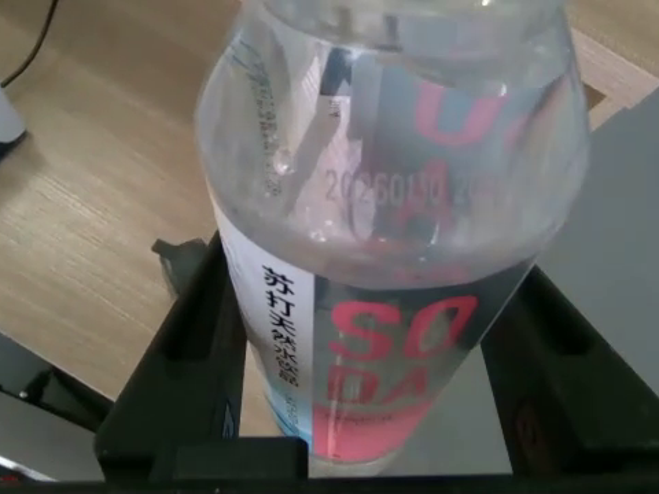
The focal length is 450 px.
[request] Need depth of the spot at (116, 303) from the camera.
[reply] 40 cm
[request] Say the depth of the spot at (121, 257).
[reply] 42 cm
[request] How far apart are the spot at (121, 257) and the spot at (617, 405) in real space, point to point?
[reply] 42 cm
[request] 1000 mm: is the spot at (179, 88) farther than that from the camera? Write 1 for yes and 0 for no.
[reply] 0
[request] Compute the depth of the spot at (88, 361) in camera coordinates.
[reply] 38 cm
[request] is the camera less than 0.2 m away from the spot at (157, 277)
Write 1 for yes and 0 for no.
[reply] 0
